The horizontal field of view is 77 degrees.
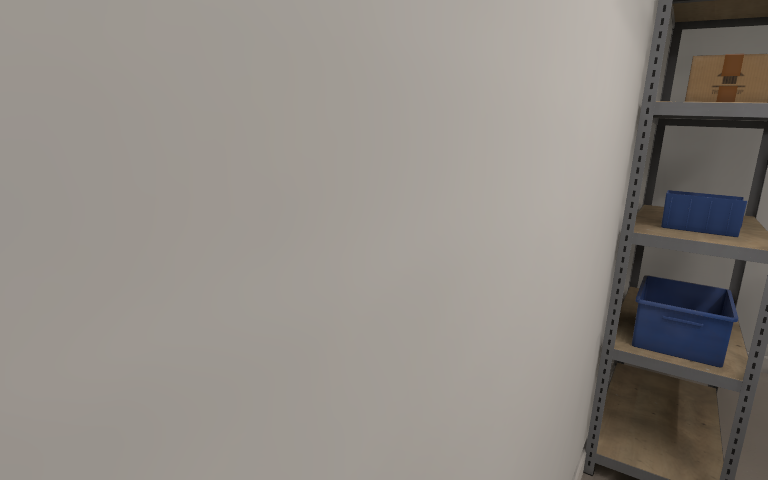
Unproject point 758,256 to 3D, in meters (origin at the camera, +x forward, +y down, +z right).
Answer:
(1.461, 0.050, 1.130)

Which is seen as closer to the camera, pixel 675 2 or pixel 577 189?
pixel 577 189

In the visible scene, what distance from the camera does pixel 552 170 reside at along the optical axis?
70.8cm

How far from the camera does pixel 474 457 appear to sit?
599mm

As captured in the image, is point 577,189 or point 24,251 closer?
point 24,251

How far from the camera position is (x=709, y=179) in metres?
2.77

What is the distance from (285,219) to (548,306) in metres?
0.70

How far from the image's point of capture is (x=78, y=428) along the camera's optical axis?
16.9cm

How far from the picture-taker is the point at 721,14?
2039 mm

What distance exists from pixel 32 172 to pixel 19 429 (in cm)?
8.1

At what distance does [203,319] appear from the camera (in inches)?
8.21

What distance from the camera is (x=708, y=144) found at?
275.1 cm

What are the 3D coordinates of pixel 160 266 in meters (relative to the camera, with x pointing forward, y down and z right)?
(0.187, 0.010, -0.086)

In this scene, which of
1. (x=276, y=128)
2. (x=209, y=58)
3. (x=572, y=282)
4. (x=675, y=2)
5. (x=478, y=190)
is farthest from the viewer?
(x=675, y=2)

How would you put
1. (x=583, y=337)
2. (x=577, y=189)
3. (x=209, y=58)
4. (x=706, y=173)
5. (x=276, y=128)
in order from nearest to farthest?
(x=209, y=58) → (x=276, y=128) → (x=577, y=189) → (x=583, y=337) → (x=706, y=173)

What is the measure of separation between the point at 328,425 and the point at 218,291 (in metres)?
0.14

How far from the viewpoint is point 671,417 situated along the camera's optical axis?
81.92 inches

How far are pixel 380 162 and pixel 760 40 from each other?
317.0cm

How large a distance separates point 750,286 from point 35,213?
3.41 m

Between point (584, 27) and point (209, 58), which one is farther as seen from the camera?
point (584, 27)

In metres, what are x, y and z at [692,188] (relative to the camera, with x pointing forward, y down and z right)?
(2.825, -0.300, 1.800)

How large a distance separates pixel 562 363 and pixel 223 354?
100.4 centimetres

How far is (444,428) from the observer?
490 millimetres
